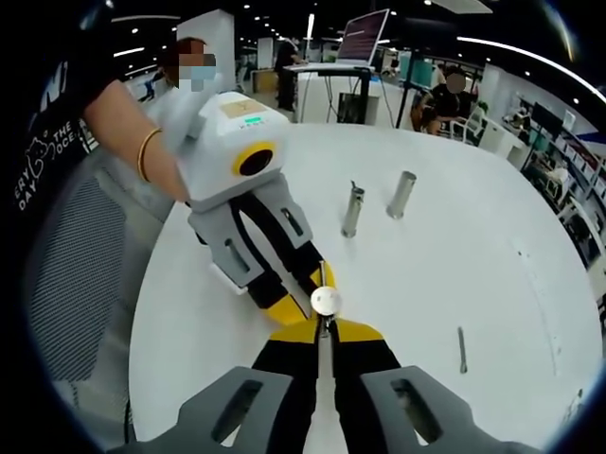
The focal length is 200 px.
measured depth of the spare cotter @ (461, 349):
13.7 centimetres
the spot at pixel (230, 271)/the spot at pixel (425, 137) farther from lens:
The spot at pixel (425, 137)
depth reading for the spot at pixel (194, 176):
9.1 centimetres
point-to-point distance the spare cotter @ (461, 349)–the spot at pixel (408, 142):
48.8 centimetres
